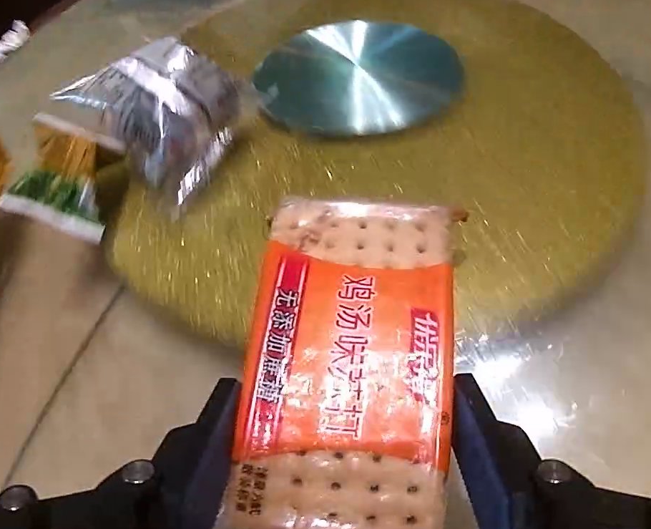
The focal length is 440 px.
Depth to the silver packet at column 169, row 107, please.
A) 22.1 inches
B) 6.6 inches
C) 12.1 inches
D) 3.6 inches
B
Of the orange cracker packet at column 348, row 371 and the gold turntable at column 555, row 178, which has the smaller depth?
A) the orange cracker packet
B) the gold turntable
A
Which of the green-and-gold packet at column 61, row 171 or point column 448, row 22 is the shorter distance from the camera?
A) the green-and-gold packet at column 61, row 171
B) point column 448, row 22
A
Please determine how far apart the green-and-gold packet at column 61, row 171 and point column 82, row 246 are.
A) 11.6 inches
B) 25.0 inches
C) 2.5 inches
D) 5.3 inches
C
